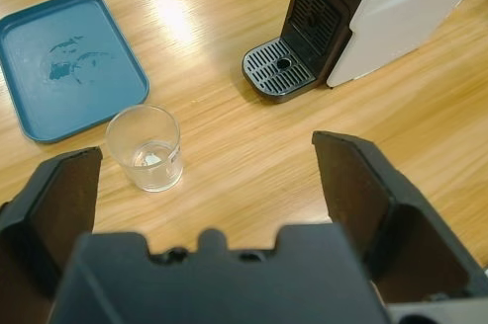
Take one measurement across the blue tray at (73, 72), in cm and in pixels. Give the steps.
Physical size ≈ 17.1 cm
Edges: (8, 87), (126, 43)
Apparent size = √((126 - 8)² + (87 - 43)²) = 126 px
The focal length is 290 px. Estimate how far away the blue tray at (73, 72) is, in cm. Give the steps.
Distance from the camera = focal length · physical size / apparent size = 290 · 17.1 / 126 = 39.4 cm
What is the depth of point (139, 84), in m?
0.405
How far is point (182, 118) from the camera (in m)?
0.389
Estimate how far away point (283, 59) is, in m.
0.392
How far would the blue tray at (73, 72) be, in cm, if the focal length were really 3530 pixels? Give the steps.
Distance from the camera = focal length · physical size / apparent size = 3530 · 17.1 / 126 = 479.1 cm
